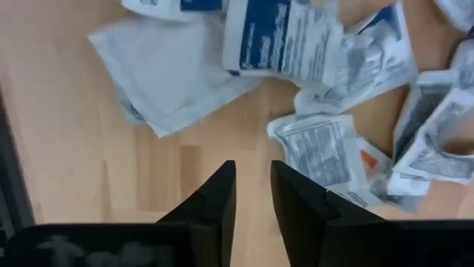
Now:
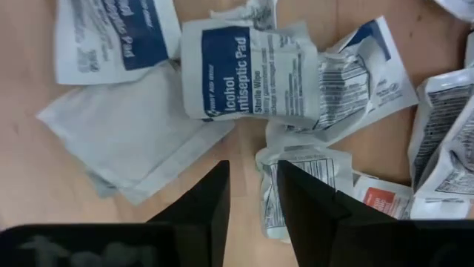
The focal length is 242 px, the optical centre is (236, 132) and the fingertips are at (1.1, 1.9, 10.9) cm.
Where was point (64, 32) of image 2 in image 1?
out of view
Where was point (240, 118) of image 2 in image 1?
[266, 76]
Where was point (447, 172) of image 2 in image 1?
[421, 150]
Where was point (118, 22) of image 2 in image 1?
out of view
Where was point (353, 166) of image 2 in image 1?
[354, 127]
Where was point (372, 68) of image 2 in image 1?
[386, 46]
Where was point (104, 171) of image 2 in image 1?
[136, 100]
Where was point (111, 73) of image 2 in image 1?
[167, 10]
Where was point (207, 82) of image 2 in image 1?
[247, 37]
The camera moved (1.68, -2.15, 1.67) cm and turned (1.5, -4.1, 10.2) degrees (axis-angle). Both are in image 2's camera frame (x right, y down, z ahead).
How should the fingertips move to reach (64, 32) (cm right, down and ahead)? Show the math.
In image 1: out of view, so can't triangulate
Estimated depth ≈ 9.1 cm
Right of the camera = (x - centre x) * depth / focal length = (64 - 236) * 9.1 / 242 = -6.5 cm
Down from the camera = (y - centre y) * depth / focal length = (32 - 132) * 9.1 / 242 = -3.8 cm
From the fingertips = (right, down, depth) - fingertips = (-6.5, -3.8, 9.1) - (1.1, 1.9, 10.9) = (-7.6, -5.7, -1.8) cm
If I closed now, would that point be between the fingertips? no
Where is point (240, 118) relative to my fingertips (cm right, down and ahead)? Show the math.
In image 1: (266, 76)
Lens distortion: small
With the camera's turn undone = (266, 76) rotated by (-1.5, 4.1, -10.2) degrees = (274, 76)
Shift in y = 76 - 118 = -42 px
Pixels from centre = 76 - 132 = -56 px
Depth = (focal length * move down - pixels from centre * move ahead) / shift = (242 * (-2.15) - (-56) * 1.67) / (-42) = (-520.3 - (-93.52)) / (-42) = -426.78 / (-42) = 10.2 cm
Right of the camera = (x - centre x) * depth / focal length = (240 - 236) * 10.2 / 242 = 0.2 cm
Down from the camera = (y - centre y) * depth / focal length = (118 - 132) * 10.2 / 242 = -0.6 cm
From the fingertips = (right, down, depth) - fingertips = (0.2, -0.6, 10.2) - (1.1, 1.9, 10.9) = (-0.9, -2.5, -0.7) cm
If I closed now, would that point be between the fingertips? no
